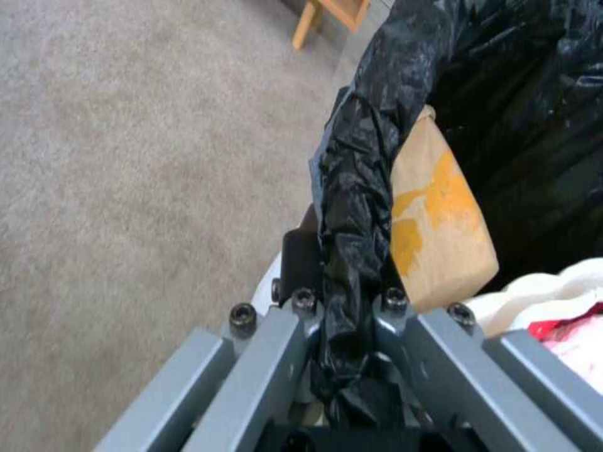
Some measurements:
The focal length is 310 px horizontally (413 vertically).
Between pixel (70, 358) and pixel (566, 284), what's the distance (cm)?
51.4 cm
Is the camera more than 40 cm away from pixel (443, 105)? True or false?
false
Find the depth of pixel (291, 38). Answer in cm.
100.4 cm
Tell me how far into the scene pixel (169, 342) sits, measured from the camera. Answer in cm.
46.0 cm
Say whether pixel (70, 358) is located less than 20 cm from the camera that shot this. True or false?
false
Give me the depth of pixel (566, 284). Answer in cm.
15.5 cm
